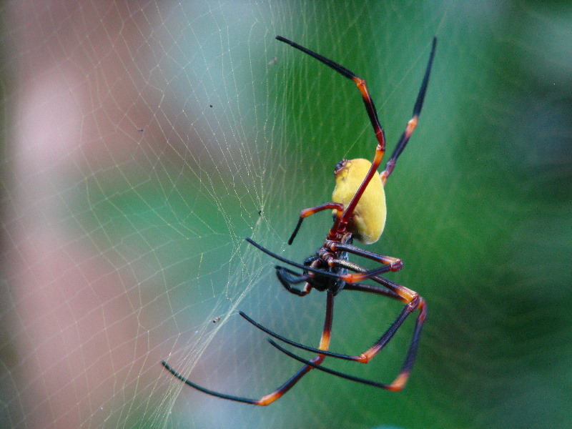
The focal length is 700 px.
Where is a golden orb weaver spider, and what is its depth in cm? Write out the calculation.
Position in the image: (336, 250)
Opposite edges: (276, 399), (433, 38)
Apparent size = √((433 - 276)² + (399 - 38)²) = 394 px
Physical size ≈ 10.5 cm
Depth = focal length · physical size / apparent size = 700 · 10.5 / 394 = 18.7 cm
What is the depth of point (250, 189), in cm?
20.6
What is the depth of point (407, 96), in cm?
27.3
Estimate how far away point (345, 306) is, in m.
0.259
